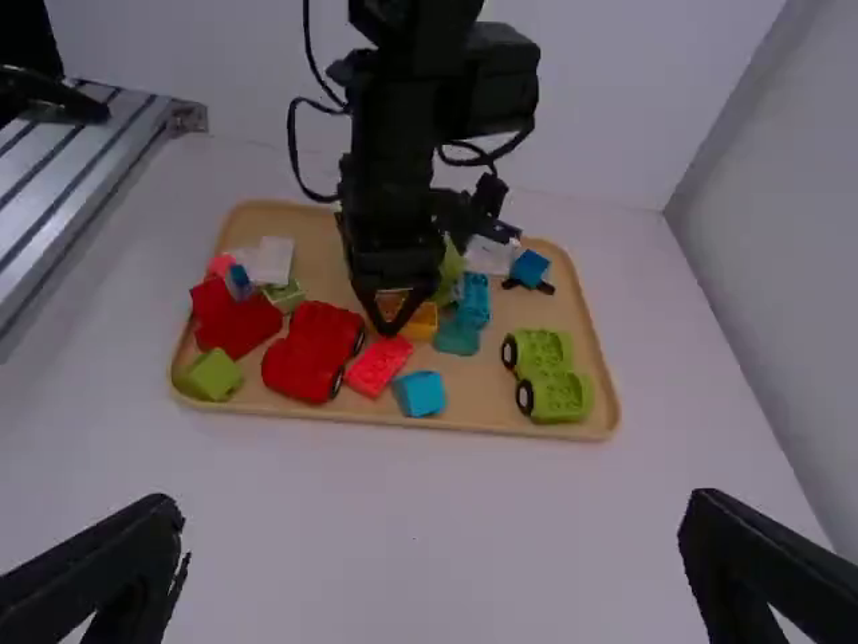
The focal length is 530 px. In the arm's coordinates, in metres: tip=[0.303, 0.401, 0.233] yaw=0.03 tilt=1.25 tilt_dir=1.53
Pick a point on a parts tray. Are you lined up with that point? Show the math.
Parts tray: pixel (483, 389)
Spot straight below the gripper: below the picture
Gap right in the picture ≈ 0.097 m
Gap up in the picture ≈ 0.247 m
Picture right, in the arm's axes = (cos(yaw), sin(yaw)) = (cos(0.03), sin(0.03)) = (1.000, 0.030)
Picture up, in the arm's axes = (-sin(yaw), cos(yaw)) = (-0.030, 1.000)
Move = gap right × picture right + gap up × picture up = 0.097 × (1.000, 0.030) + 0.247 × (-0.030, 1.000) = (0.090, 0.250) m
Goal = tip + move = (0.303, 0.401) + (0.090, 0.250) = (0.393, 0.651) m
Length of the move = √(0.090² + 0.250²) = 0.266 m
Lined up (within 0.02 m)? 0.266 ≥ 0.02, so no
